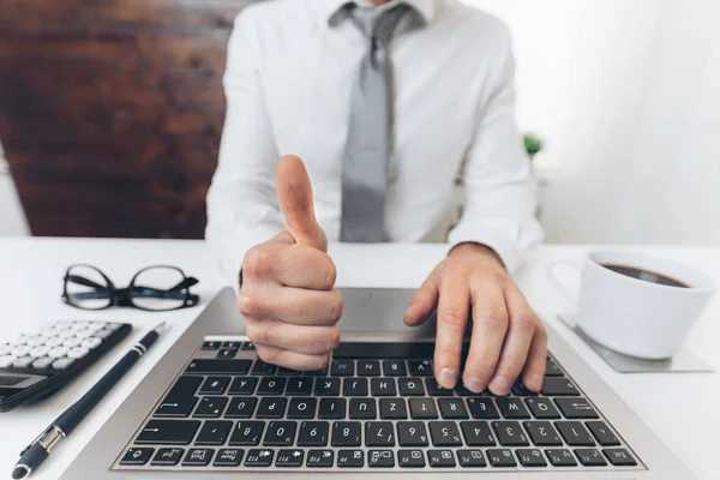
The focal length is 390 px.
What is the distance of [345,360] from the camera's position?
1.05ft

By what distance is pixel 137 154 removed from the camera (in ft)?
5.03

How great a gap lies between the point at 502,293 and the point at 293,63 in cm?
59

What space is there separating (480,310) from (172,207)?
1549 millimetres

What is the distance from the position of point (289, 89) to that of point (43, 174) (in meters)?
1.43

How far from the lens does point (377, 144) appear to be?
0.65m

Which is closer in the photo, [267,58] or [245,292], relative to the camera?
[245,292]

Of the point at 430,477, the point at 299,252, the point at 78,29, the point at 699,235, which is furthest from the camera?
the point at 78,29

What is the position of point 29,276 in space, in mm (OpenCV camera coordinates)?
(-414, 46, 490)

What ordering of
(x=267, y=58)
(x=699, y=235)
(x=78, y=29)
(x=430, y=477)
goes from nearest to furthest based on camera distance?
(x=430, y=477) → (x=267, y=58) → (x=699, y=235) → (x=78, y=29)

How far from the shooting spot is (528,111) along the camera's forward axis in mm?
1542

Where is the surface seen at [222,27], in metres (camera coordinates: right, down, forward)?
(-0.49, -0.75, 1.38)

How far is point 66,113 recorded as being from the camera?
1.49 metres

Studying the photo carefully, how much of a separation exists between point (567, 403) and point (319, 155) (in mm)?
587

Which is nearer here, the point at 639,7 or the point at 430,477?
the point at 430,477

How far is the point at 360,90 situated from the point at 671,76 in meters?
1.23

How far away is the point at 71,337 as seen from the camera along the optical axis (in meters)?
0.33

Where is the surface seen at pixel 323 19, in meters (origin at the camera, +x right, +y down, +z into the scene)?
(-0.07, -0.41, 0.73)

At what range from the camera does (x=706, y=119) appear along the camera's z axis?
3.77 ft

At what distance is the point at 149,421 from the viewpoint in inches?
9.9

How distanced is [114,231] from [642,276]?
183 centimetres

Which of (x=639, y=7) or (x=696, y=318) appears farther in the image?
(x=639, y=7)

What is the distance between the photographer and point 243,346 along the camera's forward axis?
1.10 ft
